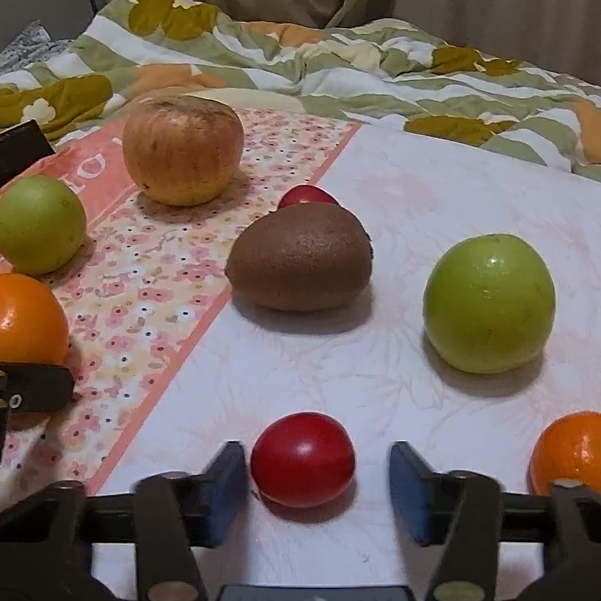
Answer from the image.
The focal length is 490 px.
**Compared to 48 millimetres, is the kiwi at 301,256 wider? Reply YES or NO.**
YES

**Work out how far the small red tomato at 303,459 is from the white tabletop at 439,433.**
58 millimetres

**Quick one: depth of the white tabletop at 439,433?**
174 millimetres

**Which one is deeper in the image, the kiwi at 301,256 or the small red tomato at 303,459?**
the kiwi

